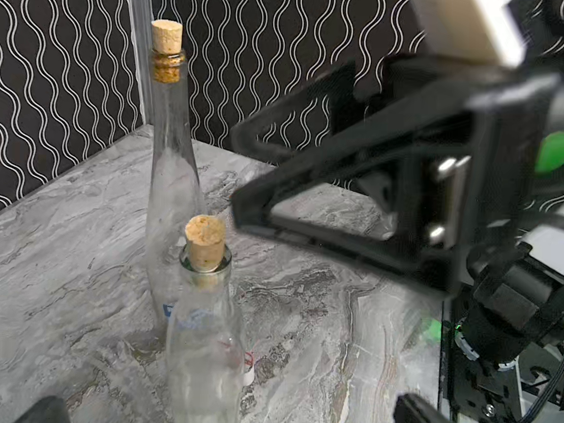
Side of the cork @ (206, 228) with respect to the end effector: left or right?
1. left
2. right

1

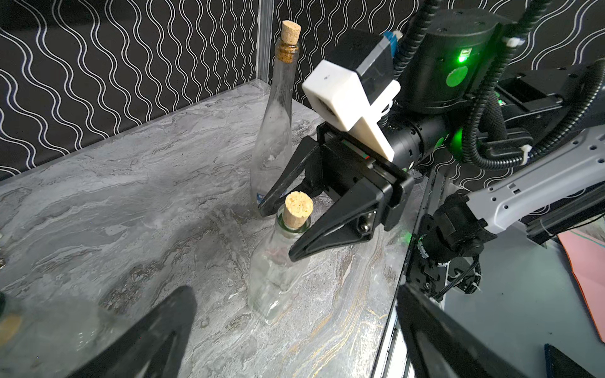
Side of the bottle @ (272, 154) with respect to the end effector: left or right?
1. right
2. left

2

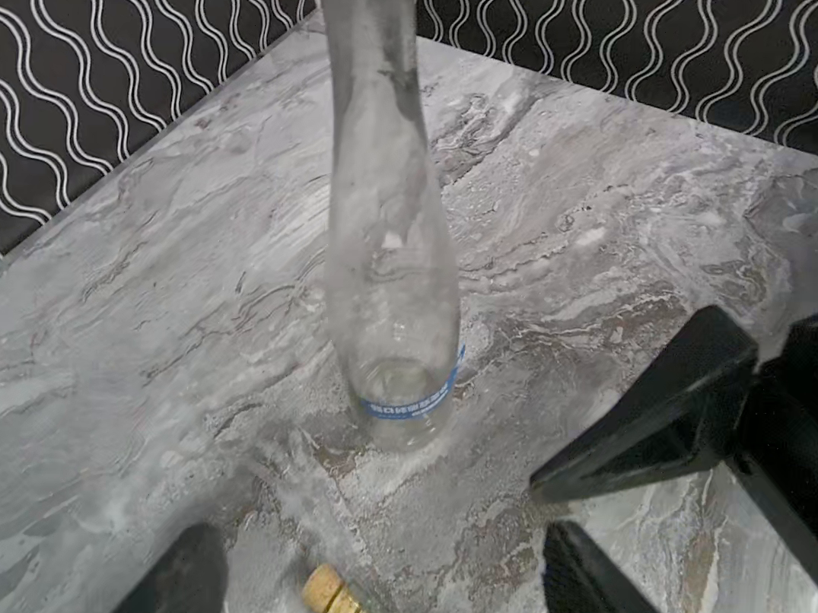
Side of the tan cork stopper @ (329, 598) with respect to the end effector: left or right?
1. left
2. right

1

